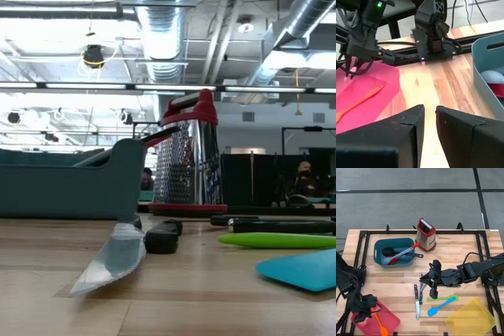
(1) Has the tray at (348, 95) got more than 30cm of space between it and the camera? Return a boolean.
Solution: True
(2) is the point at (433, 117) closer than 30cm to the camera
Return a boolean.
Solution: False
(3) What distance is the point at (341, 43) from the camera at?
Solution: Maybe 38.3cm.
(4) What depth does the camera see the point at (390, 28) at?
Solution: Close to 136.8cm.
